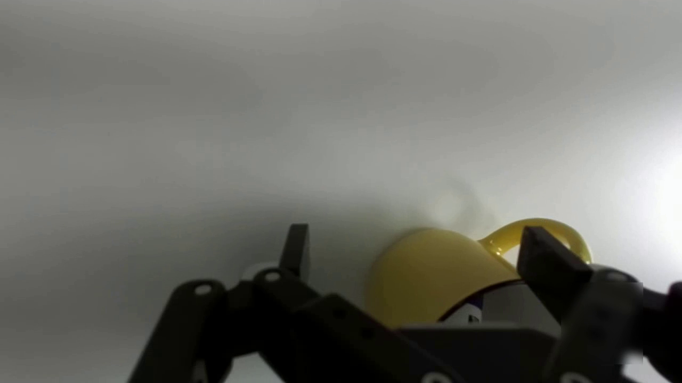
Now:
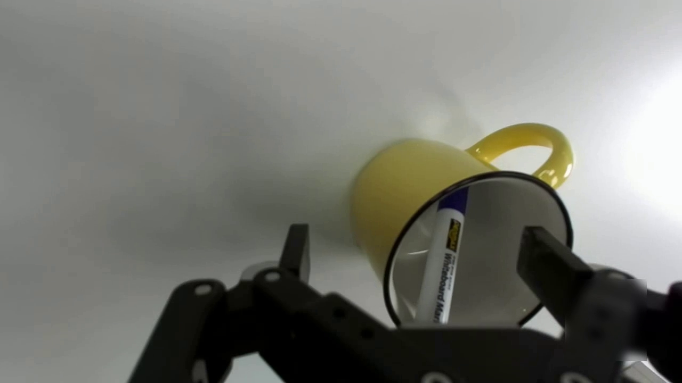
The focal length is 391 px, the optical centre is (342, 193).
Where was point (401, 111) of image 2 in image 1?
[419, 200]
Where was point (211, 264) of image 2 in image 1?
hidden
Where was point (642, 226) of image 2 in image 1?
hidden
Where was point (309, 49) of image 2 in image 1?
[335, 144]
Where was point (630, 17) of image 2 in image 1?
[632, 117]
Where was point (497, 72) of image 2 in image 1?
[509, 165]
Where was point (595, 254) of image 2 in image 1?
hidden
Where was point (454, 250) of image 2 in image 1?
hidden
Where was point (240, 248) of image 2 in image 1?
hidden
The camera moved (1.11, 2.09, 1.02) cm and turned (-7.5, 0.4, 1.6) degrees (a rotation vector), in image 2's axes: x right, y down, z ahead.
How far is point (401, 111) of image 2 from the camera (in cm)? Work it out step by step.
In image 1: (419, 200)
Lens distortion: small
Corrected for the turn = (419, 200) rotated by (7.5, -0.4, -1.6) degrees = (416, 147)
Disparity in y = 147 - 111 = 36 px
Pixels from centre = 147 - 193 = -46 px
Depth = (focal length * move down - pixels from centre * move ahead) / disparity = (391 * 2.09 - (-46) * 1.02) / 36 = (817.19 - (-46.92)) / 36 = 864.11 / 36 = 24.0 cm
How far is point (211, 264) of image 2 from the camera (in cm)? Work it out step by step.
In image 1: hidden, so can't triangulate
Estimated depth ≈ 24.6 cm
